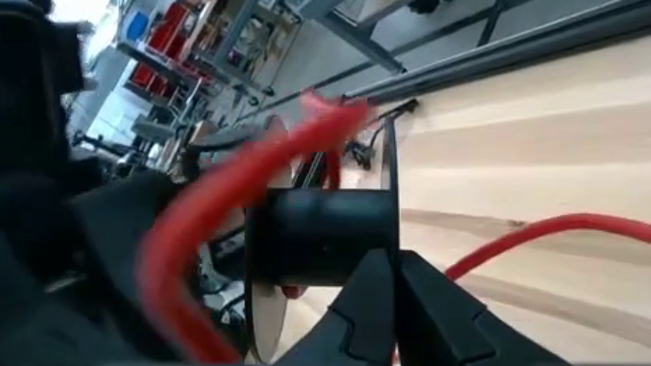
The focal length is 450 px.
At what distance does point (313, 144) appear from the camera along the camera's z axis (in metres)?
0.11

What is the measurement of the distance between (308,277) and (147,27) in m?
5.13

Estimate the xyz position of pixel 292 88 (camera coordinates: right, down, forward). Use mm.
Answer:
(-296, -878, 4255)

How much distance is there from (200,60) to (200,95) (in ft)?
1.24

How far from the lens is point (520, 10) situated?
1775mm

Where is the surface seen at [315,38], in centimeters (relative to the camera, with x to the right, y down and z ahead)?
(-9.2, -140.7, 442.7)

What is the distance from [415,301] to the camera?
7.8 cm

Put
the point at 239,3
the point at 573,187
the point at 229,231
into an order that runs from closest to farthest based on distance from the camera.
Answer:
the point at 229,231, the point at 573,187, the point at 239,3

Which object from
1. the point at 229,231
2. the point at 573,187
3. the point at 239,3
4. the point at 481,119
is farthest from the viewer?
the point at 239,3

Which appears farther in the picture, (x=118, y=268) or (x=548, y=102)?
(x=548, y=102)

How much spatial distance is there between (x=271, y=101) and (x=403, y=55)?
86.72 inches

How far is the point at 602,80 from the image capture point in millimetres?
305

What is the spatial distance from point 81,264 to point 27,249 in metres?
0.01

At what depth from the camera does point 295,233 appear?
114mm

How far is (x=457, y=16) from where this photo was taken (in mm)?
2187

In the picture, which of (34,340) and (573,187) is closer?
(34,340)

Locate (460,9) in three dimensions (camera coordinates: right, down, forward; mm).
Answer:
(669, -858, 2193)

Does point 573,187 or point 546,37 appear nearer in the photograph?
point 573,187

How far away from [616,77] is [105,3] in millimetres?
5147

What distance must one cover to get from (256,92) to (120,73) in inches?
52.74

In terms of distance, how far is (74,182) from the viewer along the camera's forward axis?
0.14m

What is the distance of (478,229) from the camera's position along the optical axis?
344 mm

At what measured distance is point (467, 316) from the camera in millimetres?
68
